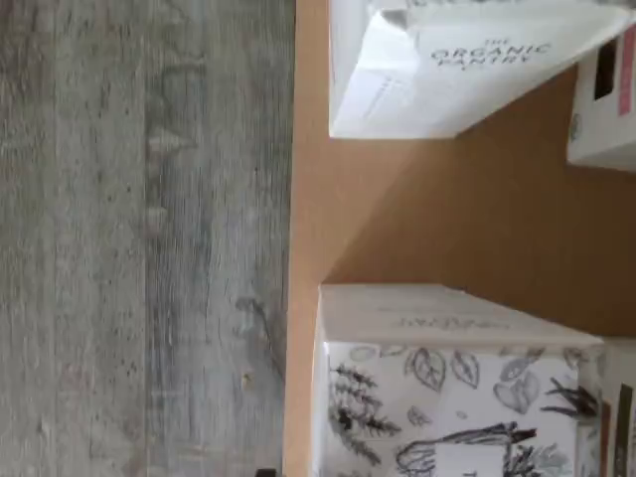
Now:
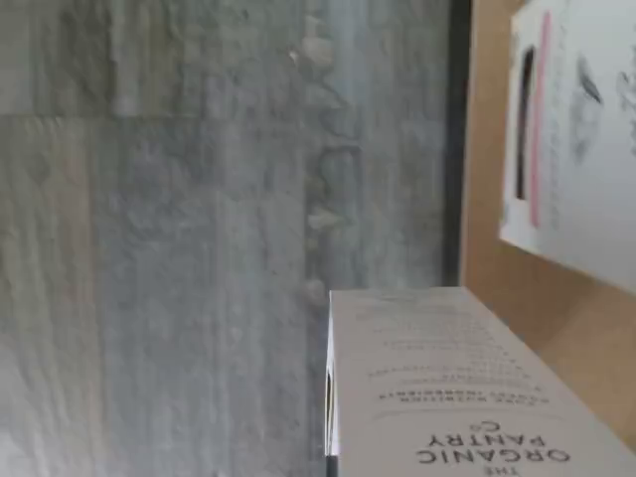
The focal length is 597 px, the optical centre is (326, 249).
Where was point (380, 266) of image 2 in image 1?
[227, 194]
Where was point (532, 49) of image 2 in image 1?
out of view
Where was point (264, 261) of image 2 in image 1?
[99, 186]
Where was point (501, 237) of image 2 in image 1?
[329, 132]
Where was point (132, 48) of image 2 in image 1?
out of view
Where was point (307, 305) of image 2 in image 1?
[147, 235]
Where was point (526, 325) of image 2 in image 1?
[359, 230]
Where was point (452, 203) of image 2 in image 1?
hidden
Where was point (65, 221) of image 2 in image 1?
out of view
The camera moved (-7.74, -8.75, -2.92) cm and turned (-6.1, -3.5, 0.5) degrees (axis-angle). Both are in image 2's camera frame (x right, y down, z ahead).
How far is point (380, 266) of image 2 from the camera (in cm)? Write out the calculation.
Same point in image 1: (227, 194)
Lens distortion: small
With the camera's turn undone = (227, 194) rotated by (6.1, 3.5, -0.5) degrees = (262, 130)
Shift in y = 130 − 266 = -136 px
Pixels from centre = 130 − 249 = -119 px
Depth = (focal length × move down − pixels from centre × move ahead) ÷ shift = (597 × (-8.75) − (-119) × (-2.92)) ÷ (-136) = (-5223.75 − 347.48) ÷ (-136) = -5571.23 ÷ (-136) = 41.0 cm
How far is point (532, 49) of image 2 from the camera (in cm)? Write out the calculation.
Same point in image 1: out of view, so can't triangulate
Depth ≈ 28.2 cm
